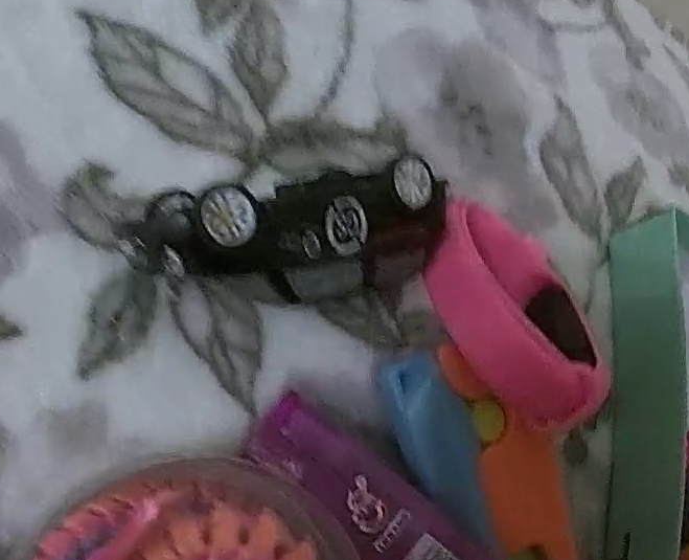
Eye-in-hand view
At what distance from the camera does pixel x=550, y=540 appear (cm)? Leave out the unit.
14.4

Tell me if pixel x=170, y=263 is nearer to the camera than 30 centimetres. True or false?
true

Distance of pixel x=468, y=416 relative to pixel x=550, y=540 (cm)? Leave out the unit.
3.9

Which is nearest the camera out of pixel x=88, y=518 and pixel x=566, y=374?
pixel x=88, y=518

